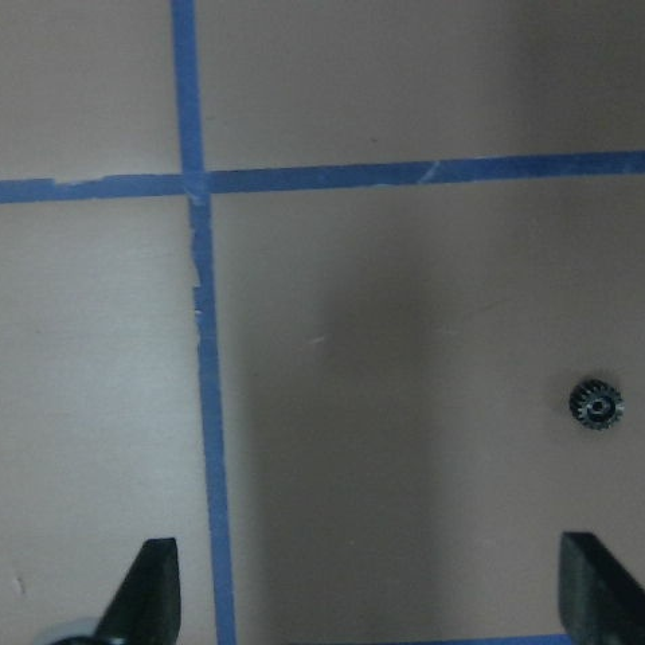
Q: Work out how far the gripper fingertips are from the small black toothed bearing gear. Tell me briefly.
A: Something like 17.8 cm.
